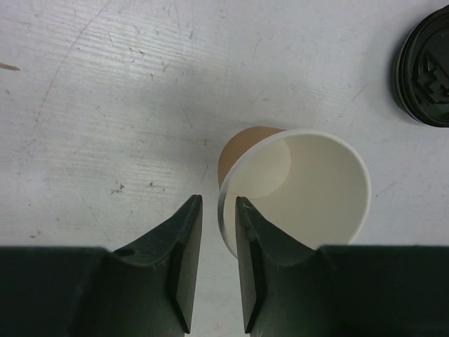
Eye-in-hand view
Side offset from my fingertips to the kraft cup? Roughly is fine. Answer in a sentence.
The horizontal offset in the image from the tool tip to the kraft cup is 64 millimetres to the right.
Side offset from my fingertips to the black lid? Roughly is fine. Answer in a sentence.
The horizontal offset in the image from the tool tip to the black lid is 159 millimetres to the right.
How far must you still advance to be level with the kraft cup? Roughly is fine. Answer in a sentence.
Projected onto the approach axis, the distance from the fingertips to the kraft cup comes to 46 millimetres.
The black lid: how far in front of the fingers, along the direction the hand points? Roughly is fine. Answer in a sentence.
The gripper's remaining advance to be level with the black lid is 120 millimetres.
